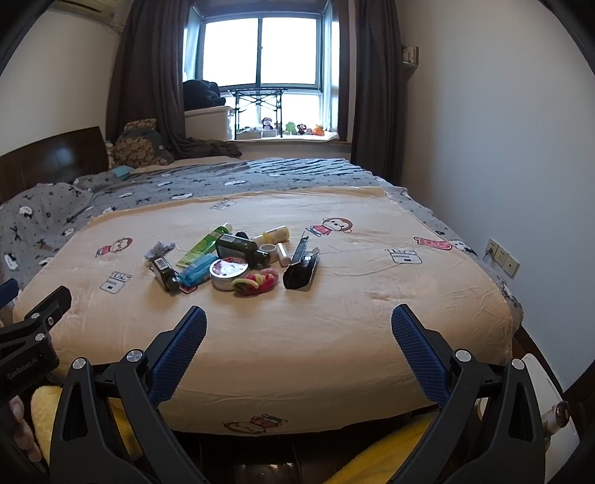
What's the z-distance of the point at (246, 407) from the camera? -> About 25.1 cm.
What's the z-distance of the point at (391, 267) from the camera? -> About 40.7 cm.
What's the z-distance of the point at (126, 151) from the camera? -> About 135.3 cm.
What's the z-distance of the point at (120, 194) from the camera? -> About 89.6 cm.
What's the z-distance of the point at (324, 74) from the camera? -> About 195.5 cm.
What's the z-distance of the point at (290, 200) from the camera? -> About 73.3 cm.
